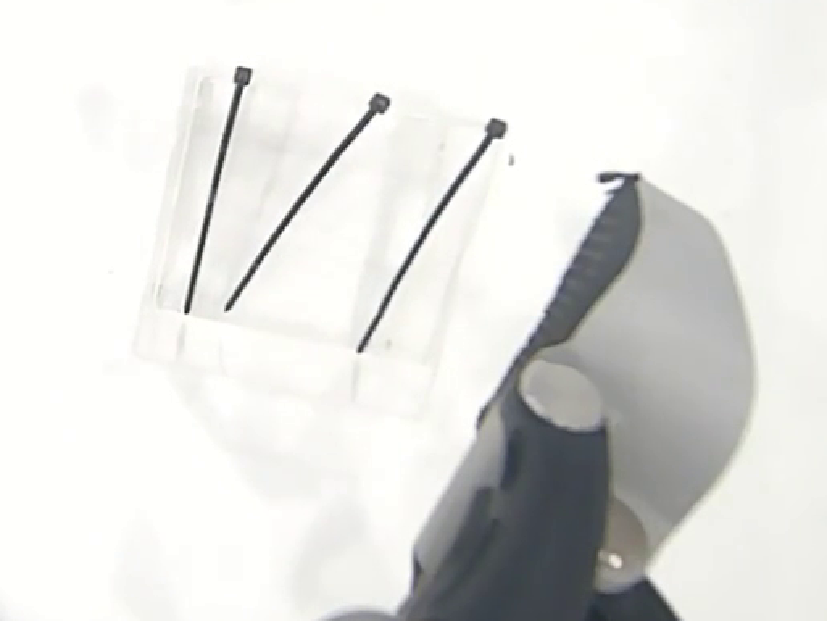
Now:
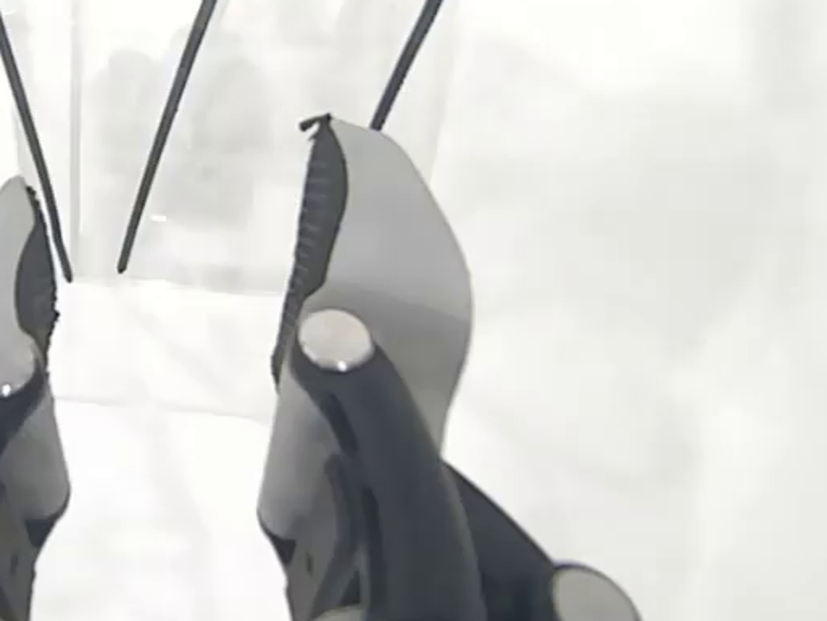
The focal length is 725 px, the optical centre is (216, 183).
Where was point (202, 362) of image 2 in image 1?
[265, 393]
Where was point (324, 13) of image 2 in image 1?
[400, 155]
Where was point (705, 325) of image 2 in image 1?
hidden
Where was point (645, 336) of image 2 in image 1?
hidden
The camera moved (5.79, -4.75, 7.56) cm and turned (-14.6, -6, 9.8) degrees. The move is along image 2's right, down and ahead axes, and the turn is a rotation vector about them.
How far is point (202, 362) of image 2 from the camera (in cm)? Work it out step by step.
In image 1: (265, 393)
Lens distortion: small
Without the rotation = (265, 393) rotated by (14.6, 6, -9.8) degrees = (358, 188)
Parallax in y = 188 - 362 = -174 px
Pixels from centre = 188 - 183 = 5 px
Depth = (focal length · move down - pixels from centre · move ahead) / parallax = (725 · (-4.75) - 5 · 7.56) / (-174) = (-3443.75 - 37.8) / (-174) = -3481.55 / (-174) = 20.0 cm
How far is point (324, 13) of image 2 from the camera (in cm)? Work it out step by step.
In image 1: (400, 155)
Lens distortion: small
Without the rotation = (400, 155) rotated by (14.6, 6, -9.8) degrees = (470, -81)
Parallax in x = 470 - 324 = 146 px
Pixels from centre = 470 - 216 = 254 px
Depth = (focal length · move right - pixels from centre · move ahead) / parallax = (725 · 5.79 - 254 · 7.56) / 146 = (4197.75 - 1920.24) / 146 = 2277.51 / 146 = 15.6 cm
